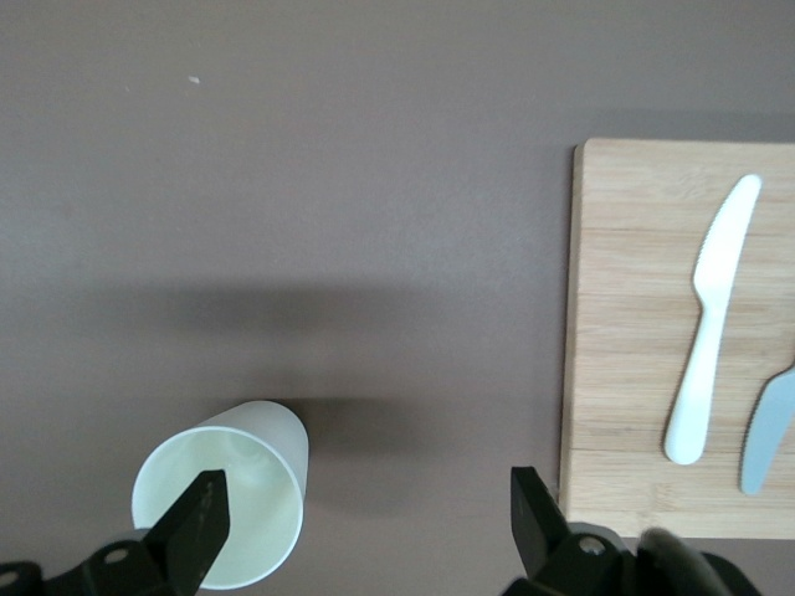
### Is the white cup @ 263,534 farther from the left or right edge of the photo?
Right.

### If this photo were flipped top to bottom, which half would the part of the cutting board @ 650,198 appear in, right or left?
Right.

